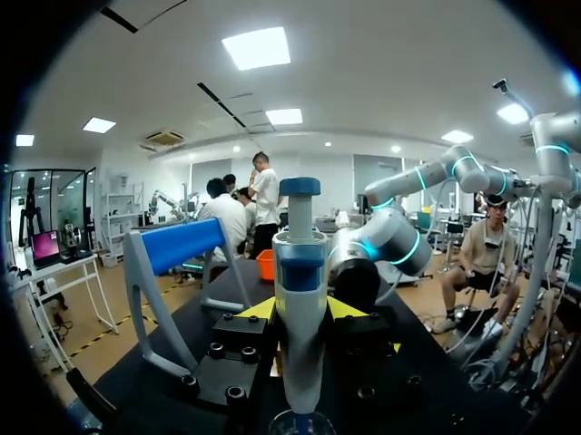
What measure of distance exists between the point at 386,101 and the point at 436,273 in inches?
112.15

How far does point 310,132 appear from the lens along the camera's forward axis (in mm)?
3738

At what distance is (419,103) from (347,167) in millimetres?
3353

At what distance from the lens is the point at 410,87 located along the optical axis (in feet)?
5.68

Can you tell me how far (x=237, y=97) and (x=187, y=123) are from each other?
4.202ft

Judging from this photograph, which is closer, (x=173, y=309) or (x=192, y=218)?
(x=173, y=309)

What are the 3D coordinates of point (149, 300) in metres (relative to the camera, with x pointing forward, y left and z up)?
(0.195, 0.212, -0.103)

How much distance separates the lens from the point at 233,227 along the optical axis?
1728mm

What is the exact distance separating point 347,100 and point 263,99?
49.50 inches

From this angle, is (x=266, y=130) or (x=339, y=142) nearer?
(x=266, y=130)

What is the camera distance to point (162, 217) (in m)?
3.02

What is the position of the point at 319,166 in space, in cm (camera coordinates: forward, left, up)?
(542.2, -55.5, 177.4)

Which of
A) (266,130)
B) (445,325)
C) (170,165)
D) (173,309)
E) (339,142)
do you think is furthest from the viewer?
(170,165)

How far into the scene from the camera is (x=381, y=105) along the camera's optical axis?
7.986 ft

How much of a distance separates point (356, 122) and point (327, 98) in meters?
1.14

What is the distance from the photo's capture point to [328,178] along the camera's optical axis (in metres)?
5.46

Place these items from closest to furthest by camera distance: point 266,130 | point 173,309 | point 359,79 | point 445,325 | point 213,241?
point 213,241 → point 445,325 → point 173,309 → point 359,79 → point 266,130

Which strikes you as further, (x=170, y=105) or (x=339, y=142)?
(x=339, y=142)

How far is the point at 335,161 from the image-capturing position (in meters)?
5.39

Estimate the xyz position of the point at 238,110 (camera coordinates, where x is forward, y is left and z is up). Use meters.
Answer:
(2.640, 1.018, 1.932)

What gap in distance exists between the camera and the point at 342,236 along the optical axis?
1.544ft

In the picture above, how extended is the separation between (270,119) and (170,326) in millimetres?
3555

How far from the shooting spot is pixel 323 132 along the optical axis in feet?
12.21
